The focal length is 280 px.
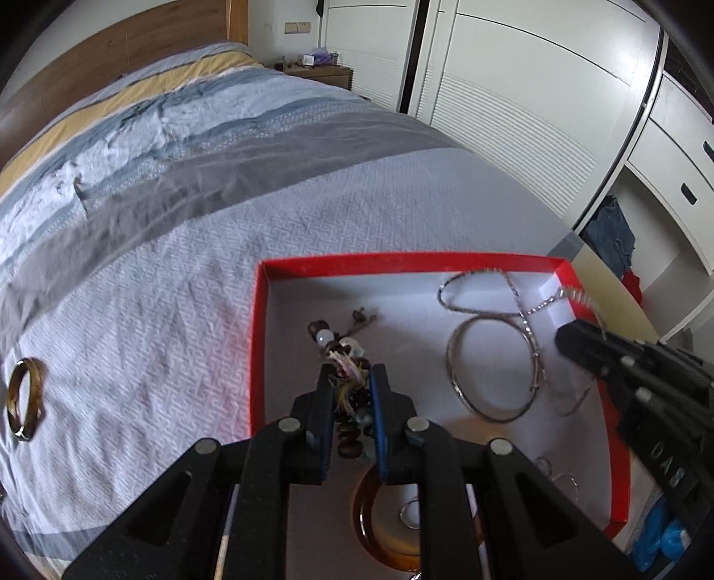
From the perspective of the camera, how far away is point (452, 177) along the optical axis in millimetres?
257

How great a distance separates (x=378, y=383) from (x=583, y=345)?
0.348ft

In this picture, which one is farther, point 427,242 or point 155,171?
point 155,171

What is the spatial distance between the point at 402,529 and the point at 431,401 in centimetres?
7.1

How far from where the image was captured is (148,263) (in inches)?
6.32

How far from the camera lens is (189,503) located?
4.2 centimetres

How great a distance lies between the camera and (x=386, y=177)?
9.39 inches

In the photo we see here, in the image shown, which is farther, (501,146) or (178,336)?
(501,146)

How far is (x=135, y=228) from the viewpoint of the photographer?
0.590ft

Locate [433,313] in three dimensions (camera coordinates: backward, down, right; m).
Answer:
(-0.161, 0.008, 0.049)

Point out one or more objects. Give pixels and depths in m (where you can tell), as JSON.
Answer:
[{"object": "beaded bracelet", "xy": [344, 357]}, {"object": "amber bangle", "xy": [367, 528]}, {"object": "white bedspread", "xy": [179, 312], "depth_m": 0.144}, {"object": "red box", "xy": [261, 339], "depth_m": 0.117}, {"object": "silver bangle", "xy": [491, 370]}]

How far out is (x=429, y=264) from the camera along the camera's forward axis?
0.146 metres

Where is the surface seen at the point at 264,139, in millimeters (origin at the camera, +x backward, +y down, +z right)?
(-284, -198, -109)

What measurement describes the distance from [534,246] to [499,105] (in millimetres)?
871

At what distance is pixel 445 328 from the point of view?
0.157 metres

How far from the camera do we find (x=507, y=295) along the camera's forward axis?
17.2cm

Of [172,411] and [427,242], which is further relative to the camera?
[427,242]

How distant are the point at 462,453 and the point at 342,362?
0.208 feet
